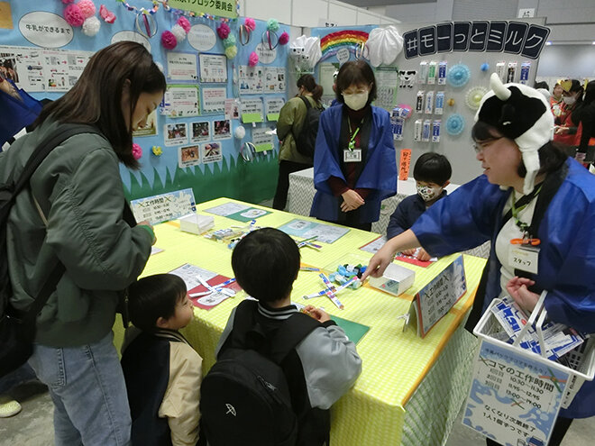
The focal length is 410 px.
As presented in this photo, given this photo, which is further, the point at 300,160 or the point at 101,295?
the point at 300,160

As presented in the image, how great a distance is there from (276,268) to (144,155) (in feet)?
9.14

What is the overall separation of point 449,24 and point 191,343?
3697 millimetres

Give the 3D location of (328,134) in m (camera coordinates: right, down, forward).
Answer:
(0.17, -0.49, 2.28)

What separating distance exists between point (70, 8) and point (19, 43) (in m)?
0.41

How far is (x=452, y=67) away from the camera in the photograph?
3857 mm

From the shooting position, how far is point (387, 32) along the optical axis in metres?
3.97

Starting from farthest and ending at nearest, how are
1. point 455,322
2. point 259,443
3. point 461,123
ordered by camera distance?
point 461,123, point 455,322, point 259,443

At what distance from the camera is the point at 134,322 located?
1.25 metres

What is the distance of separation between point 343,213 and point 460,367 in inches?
41.6

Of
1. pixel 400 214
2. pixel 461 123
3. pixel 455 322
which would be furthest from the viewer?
pixel 461 123

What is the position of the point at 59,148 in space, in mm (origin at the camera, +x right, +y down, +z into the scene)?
(-510, -161, 883)

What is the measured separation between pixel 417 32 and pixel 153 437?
13.1ft

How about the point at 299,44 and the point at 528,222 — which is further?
the point at 299,44

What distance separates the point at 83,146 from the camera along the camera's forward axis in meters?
0.88

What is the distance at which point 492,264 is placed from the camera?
125cm

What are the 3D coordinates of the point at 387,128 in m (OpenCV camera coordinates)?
(0.49, -0.52, 2.24)

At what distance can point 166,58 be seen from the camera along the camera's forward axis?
11.2 ft

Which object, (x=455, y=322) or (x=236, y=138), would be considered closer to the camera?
(x=455, y=322)

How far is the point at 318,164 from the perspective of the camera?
2.32m

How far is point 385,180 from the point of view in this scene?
7.38ft

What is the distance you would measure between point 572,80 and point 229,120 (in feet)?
14.2

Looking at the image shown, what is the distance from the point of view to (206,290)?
1521 millimetres
